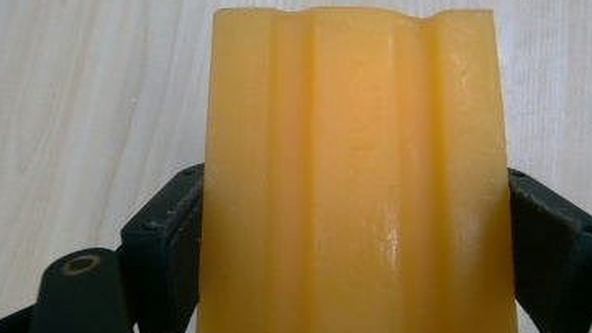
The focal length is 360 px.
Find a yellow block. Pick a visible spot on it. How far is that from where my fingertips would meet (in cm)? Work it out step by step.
Where the fingertips would meet: at (346, 184), depth ≈ 11.4 cm
Yellow block: at (355, 210), depth ≈ 7.5 cm
Forward = object depth − fingertip depth = 7.5 − 11.4 = -3.9 cm
Right of the fingertips ≈ -0.1 cm
Down from the fingertips ≈ 0.3 cm
Total distance = √(forward² + right² + down²) = √((-3.9)² + (-0.1)² + 0.3²) = 3.9 cm
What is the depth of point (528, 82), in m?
0.192
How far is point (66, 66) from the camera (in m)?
0.202
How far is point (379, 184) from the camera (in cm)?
7.6
